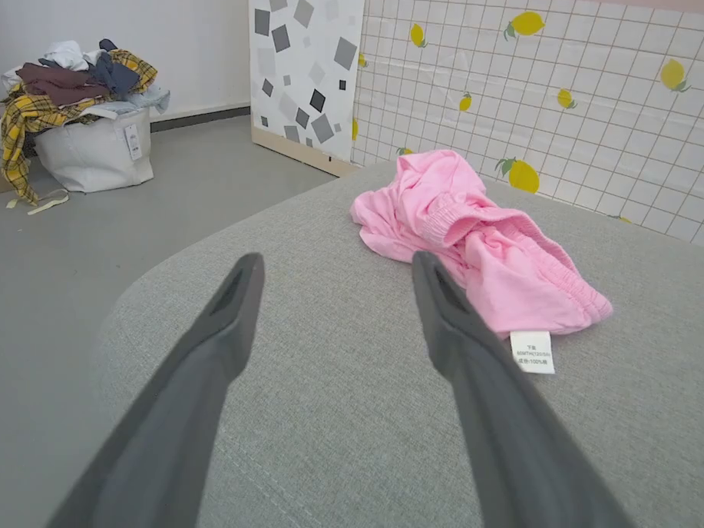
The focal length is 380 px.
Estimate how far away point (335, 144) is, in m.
1.289
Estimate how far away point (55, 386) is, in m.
0.638
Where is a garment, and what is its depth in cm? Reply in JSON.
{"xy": [432, 214], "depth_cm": 28.6}
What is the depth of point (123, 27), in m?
1.406
